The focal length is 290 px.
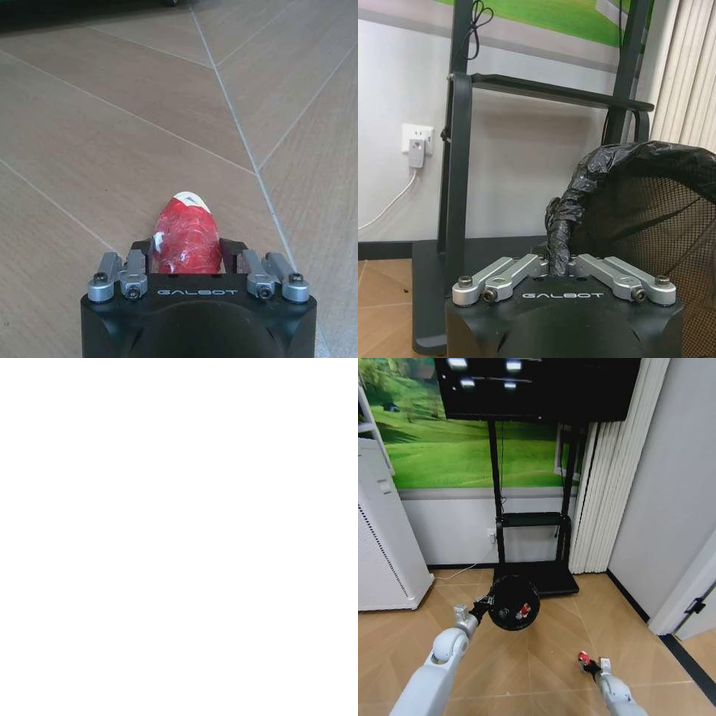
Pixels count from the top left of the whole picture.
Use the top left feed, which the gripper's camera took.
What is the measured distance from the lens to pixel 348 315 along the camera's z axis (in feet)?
0.68

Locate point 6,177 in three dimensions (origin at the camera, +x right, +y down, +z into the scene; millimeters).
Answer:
(-183, -2, 303)

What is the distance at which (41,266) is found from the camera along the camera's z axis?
9.40 inches

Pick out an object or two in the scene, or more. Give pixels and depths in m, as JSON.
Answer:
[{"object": "herringbone floor", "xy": [88, 149], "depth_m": 0.324}]

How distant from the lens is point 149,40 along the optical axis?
1.576 feet

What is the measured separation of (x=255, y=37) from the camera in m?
0.47

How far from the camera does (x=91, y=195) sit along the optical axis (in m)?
0.28

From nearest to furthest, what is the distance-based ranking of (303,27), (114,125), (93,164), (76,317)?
(76,317)
(93,164)
(114,125)
(303,27)

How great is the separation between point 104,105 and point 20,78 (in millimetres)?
158

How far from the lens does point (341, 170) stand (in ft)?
0.95

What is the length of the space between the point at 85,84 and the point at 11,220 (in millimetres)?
222

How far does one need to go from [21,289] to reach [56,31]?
1.553 ft

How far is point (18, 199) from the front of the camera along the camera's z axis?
285 millimetres

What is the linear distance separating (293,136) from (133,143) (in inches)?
6.99

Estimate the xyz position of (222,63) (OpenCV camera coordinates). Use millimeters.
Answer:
(62, -167, 424)

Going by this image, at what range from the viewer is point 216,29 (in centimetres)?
49.3

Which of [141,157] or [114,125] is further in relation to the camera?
[114,125]

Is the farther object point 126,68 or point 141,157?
point 126,68
